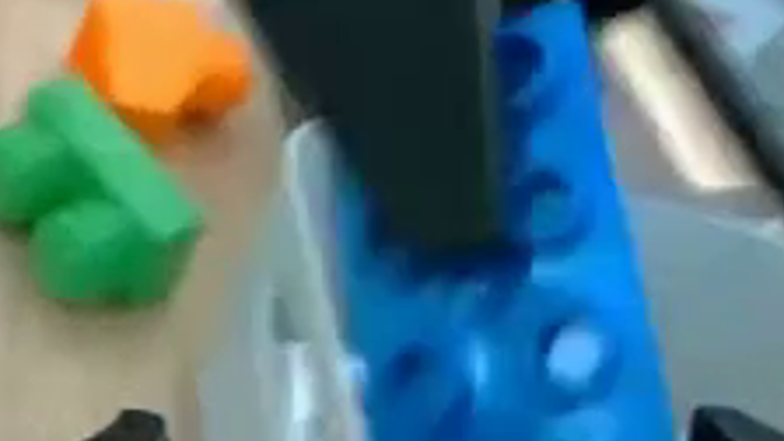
the small green brick at pixel 78,187 width across:
1.7 in
the small green brick at pixel 78,187 observed depth:
12.4 in
max dimension of the small green brick at pixel 78,187:
2.5 in
camera range to the blue brick at pixel 498,337:
4.5 in
